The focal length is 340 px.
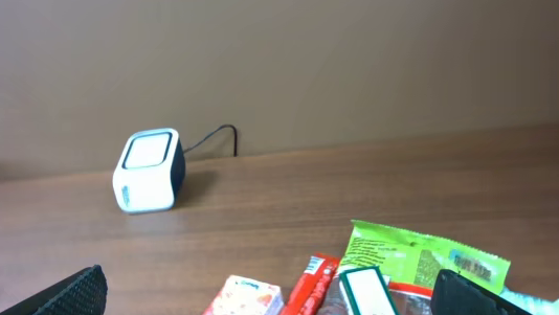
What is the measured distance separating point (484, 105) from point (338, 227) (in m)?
0.369

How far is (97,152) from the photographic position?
2.188 feet

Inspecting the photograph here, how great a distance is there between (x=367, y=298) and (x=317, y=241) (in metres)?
0.146

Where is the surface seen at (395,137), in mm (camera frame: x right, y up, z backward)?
(208, 36, -617)

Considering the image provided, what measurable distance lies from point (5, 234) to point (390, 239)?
0.554 m

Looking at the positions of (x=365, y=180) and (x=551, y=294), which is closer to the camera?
(x=551, y=294)

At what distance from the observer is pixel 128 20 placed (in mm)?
556

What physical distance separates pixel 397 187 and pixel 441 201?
6.0cm

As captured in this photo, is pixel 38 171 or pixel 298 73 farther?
pixel 38 171

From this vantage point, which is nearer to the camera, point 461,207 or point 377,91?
point 461,207

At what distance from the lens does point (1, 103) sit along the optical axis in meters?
0.634

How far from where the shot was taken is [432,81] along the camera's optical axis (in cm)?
57.1

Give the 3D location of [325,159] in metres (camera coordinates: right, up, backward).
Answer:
(0.077, -0.004, -0.581)

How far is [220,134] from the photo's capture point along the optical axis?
24.95 inches

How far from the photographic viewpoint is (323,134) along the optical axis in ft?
2.040

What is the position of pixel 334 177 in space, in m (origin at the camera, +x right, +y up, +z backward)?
(0.083, -0.030, -0.520)

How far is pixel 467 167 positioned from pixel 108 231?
20.45 inches

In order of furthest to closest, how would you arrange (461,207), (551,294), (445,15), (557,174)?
1. (445,15)
2. (557,174)
3. (461,207)
4. (551,294)

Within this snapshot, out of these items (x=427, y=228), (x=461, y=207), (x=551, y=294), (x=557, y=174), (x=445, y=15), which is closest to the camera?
(x=551, y=294)

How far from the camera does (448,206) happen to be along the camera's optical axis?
16.46 inches

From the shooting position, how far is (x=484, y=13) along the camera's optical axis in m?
0.522

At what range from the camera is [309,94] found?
0.593 meters

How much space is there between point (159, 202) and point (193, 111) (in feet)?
0.641
